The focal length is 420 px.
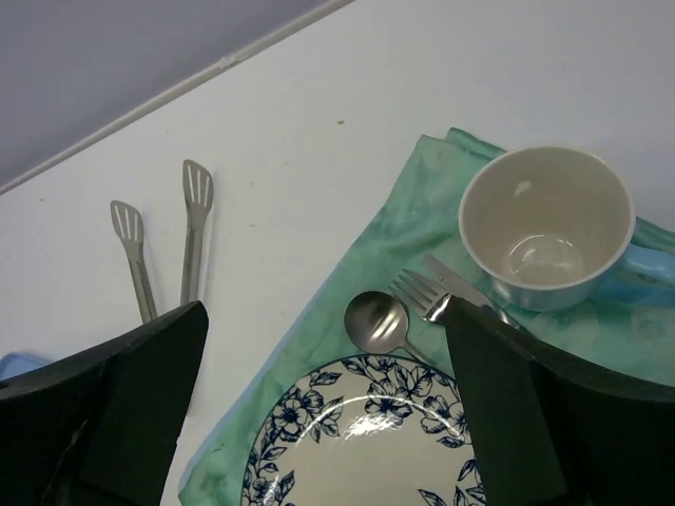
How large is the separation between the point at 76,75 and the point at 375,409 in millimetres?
601

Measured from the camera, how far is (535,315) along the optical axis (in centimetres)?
28.3

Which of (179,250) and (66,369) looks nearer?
(66,369)

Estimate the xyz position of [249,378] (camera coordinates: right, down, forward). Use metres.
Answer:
(-0.081, 0.111, 0.376)

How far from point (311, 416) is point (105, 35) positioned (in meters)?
0.534

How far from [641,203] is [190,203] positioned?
1.429 ft

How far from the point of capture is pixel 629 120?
0.306m

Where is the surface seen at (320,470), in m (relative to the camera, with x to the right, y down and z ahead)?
(-0.015, 0.161, 0.311)

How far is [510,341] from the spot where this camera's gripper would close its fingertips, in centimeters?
6.7

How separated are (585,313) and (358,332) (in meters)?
0.158

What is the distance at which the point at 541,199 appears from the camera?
0.851ft

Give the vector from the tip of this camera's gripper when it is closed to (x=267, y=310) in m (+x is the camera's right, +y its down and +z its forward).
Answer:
(-0.063, 0.032, 0.243)

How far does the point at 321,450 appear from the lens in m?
0.315

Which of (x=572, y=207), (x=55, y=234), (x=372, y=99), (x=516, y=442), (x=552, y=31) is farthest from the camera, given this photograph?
(x=55, y=234)

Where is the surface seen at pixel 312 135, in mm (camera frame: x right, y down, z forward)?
(-28, -127, 440)

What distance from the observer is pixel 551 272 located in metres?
0.282

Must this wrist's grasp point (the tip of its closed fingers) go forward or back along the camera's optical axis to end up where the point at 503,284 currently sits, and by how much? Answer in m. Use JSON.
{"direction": "forward", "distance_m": 0.067}

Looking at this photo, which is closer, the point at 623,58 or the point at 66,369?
the point at 66,369

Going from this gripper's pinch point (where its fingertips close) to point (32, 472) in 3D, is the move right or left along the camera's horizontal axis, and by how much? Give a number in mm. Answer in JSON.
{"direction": "left", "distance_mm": 44}

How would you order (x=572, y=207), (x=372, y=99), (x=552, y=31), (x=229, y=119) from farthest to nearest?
1. (x=229, y=119)
2. (x=372, y=99)
3. (x=552, y=31)
4. (x=572, y=207)

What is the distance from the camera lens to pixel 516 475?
0.092m

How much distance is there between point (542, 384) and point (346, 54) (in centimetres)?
45.5

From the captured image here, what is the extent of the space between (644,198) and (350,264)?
221 mm

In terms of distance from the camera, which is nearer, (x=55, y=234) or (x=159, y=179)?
(x=159, y=179)

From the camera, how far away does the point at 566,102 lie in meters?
0.331

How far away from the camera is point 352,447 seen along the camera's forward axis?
30.6cm

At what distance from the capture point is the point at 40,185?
668mm
